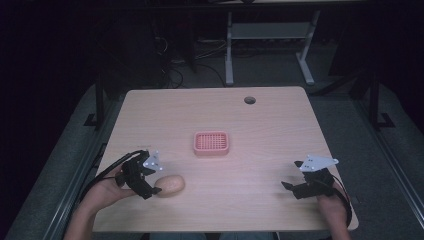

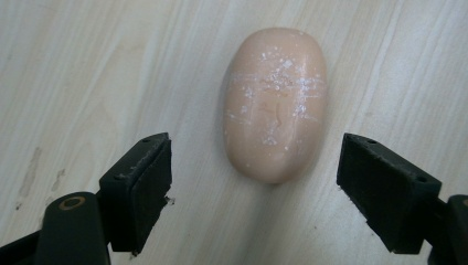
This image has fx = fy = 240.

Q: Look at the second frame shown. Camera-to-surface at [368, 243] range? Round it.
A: Approximately 15 cm.
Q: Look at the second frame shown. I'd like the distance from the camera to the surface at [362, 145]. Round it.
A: Approximately 8 cm.
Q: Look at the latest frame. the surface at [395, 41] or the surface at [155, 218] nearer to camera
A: The surface at [155, 218].
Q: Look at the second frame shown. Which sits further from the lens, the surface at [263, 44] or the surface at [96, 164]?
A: The surface at [96, 164].
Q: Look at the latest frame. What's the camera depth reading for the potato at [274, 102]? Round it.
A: Approximately 13 cm.
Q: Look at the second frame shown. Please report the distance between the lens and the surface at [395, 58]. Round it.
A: Approximately 15 cm.
